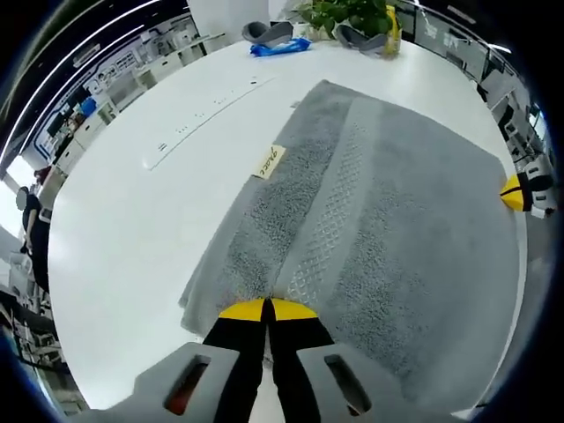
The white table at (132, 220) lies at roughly 7.2 in from the camera.
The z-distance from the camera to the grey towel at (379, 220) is 5.1 in.
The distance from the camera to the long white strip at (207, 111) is 10.4 in.
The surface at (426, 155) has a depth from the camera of 6.0 in.
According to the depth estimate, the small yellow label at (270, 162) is 7.0 in from the camera.
